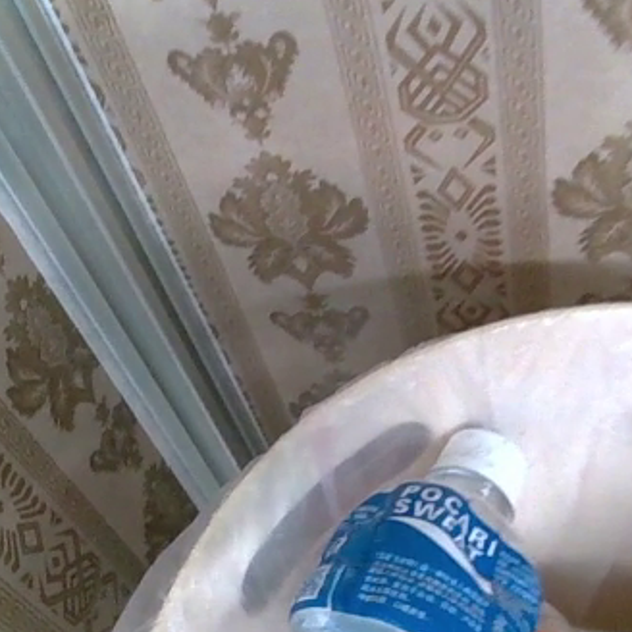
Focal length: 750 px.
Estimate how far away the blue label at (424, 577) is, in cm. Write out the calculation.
Real size ≈ 6.2 cm
Endpoints: (336, 533), (532, 631)
Apparent size = √((532 − 336)² + (631 − 533)²) = 219 px
Distance from the camera = focal length × real size ÷ apparent size = 750 × 6.2 ÷ 219 = 21.2 cm
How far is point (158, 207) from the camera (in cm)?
32.2
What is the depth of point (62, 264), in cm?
30.4
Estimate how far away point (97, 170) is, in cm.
29.3
